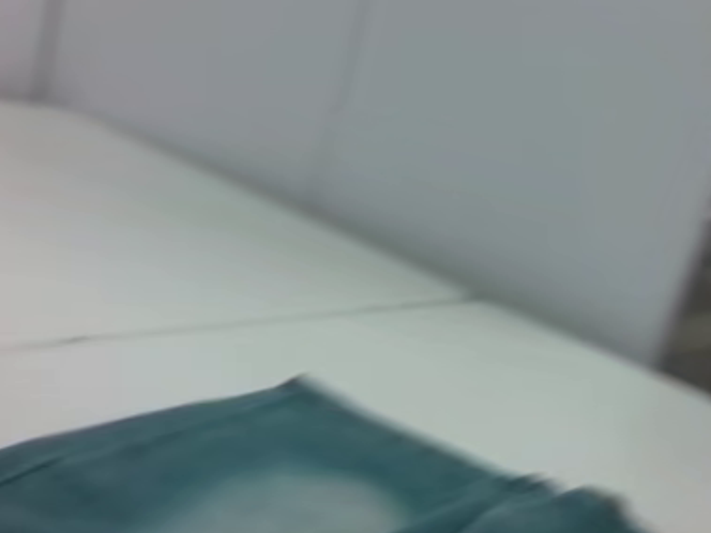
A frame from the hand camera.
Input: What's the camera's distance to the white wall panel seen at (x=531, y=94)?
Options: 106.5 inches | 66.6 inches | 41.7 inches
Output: 41.7 inches
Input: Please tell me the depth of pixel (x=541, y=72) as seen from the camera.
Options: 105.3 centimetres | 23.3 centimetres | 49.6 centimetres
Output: 105.3 centimetres
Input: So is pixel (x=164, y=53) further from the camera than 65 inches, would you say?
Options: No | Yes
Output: No
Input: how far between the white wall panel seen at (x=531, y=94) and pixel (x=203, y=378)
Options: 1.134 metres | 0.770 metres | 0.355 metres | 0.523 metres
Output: 0.523 metres
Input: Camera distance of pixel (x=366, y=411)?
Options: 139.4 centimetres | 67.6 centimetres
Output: 67.6 centimetres
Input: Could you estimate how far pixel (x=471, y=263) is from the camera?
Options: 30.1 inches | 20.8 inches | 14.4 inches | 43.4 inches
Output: 43.4 inches
